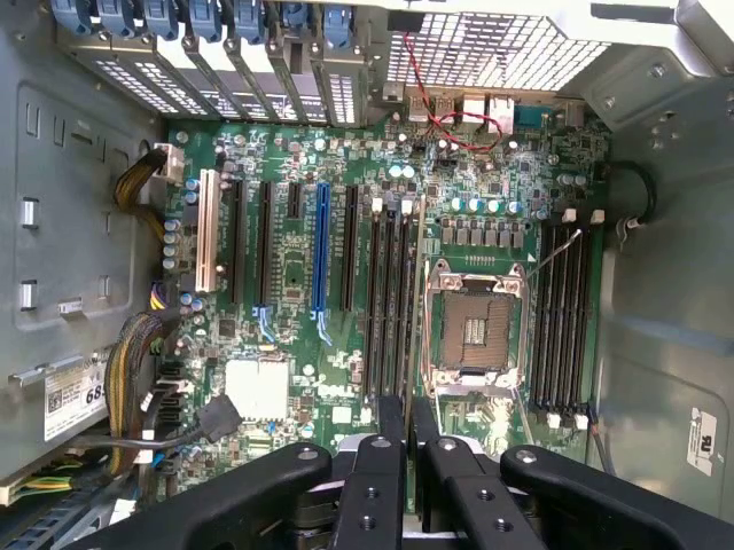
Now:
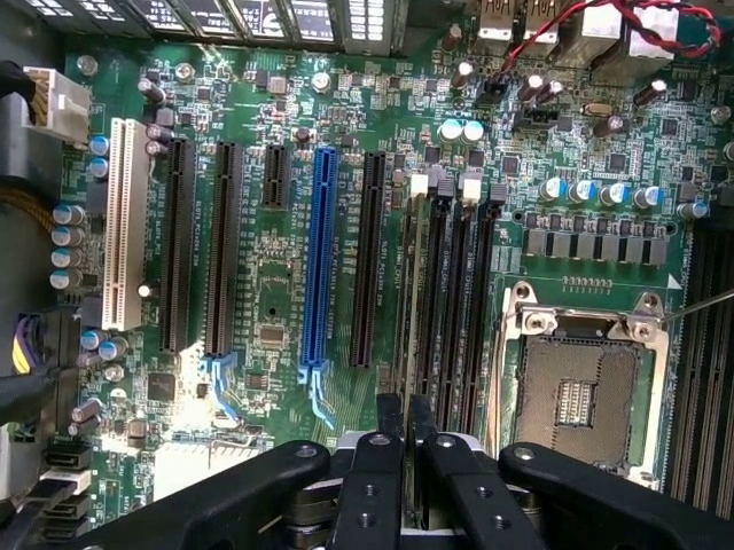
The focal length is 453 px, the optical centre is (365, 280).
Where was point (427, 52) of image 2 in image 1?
[381, 125]
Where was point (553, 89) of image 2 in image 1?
[453, 148]
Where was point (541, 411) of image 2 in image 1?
[455, 336]
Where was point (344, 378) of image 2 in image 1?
[337, 319]
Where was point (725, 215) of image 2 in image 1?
[557, 218]
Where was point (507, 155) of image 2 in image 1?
[430, 184]
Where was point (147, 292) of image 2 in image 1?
[221, 269]
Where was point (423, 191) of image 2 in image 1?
[379, 207]
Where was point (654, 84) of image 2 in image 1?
[510, 143]
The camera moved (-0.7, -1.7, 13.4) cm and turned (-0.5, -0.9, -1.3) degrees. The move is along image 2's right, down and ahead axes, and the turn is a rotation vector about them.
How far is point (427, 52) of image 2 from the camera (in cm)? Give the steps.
Same point in image 1: (381, 125)
Lens distortion: small
Corrected for the turn = (381, 125) rotated by (0.5, 0.9, 1.3) degrees = (392, 121)
Disparity in y = 121 - 52 = 69 px
Pixels from centre = 121 - 280 = -159 px
Depth = (focal length * move down - pixels from centre * move ahead) / disparity = (453 * (-1.7) - (-159) * 13.4) / 69 = (-770.1 - (-2130.6)) / 69 = 1360.5 / 69 = 19.7 cm
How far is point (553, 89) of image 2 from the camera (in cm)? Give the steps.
Same point in image 1: (453, 148)
Lens distortion: small
Corrected for the turn = (453, 148) rotated by (0.5, 0.9, 1.3) degrees = (464, 145)
Disparity in x = 464 - 553 = -89 px
Pixels from centre = 464 - 365 = 99 px
Depth = (focal length * move right - pixels from centre * move ahead) / disparity = (453 * (-0.7) - 99 * 13.4) / (-89) = (-317.1 - 1326.6) / (-89) = -1643.7 / (-89) = 18.5 cm
